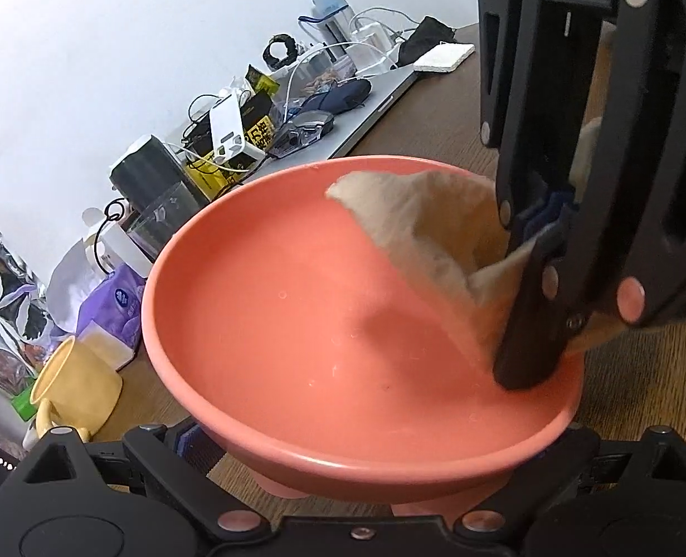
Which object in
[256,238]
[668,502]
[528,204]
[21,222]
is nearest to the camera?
[668,502]

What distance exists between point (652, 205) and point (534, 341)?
5.5 cm

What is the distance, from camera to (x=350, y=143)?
48.4cm

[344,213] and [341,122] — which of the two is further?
[341,122]

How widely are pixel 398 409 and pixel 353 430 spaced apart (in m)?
0.018

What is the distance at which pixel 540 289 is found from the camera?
0.284 ft

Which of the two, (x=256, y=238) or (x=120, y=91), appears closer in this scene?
(x=256, y=238)

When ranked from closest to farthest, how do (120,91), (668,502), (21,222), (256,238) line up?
(668,502) < (256,238) < (21,222) < (120,91)

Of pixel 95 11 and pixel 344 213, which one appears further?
pixel 95 11

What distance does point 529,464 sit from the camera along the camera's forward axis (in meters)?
0.071

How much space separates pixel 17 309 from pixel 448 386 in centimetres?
60.4

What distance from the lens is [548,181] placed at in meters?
0.090

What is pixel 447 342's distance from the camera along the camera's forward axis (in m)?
0.150

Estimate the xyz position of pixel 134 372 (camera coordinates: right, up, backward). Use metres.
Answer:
(-0.225, -0.098, -0.399)

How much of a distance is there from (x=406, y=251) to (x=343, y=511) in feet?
0.386

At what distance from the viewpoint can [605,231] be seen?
0.060 m

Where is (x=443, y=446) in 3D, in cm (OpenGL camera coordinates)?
(2.9, -4.8, -11.0)

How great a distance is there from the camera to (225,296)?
0.139 meters

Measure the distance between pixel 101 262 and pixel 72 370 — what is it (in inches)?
8.03

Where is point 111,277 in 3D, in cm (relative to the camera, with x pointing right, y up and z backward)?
(-29.0, 0.4, -46.3)

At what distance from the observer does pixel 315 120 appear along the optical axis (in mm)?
514

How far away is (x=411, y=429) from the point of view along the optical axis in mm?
123

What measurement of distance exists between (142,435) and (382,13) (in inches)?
38.18
